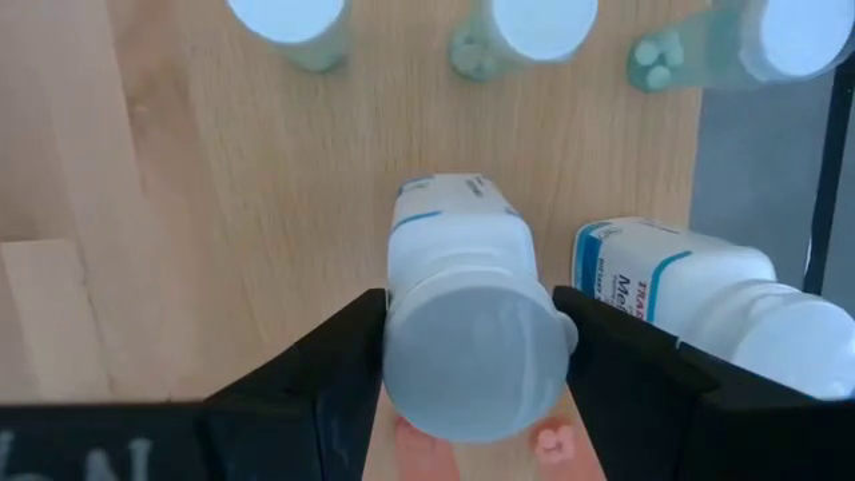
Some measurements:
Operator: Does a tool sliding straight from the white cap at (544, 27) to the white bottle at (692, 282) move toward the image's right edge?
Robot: yes
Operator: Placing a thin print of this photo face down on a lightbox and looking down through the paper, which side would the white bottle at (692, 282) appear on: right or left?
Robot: left
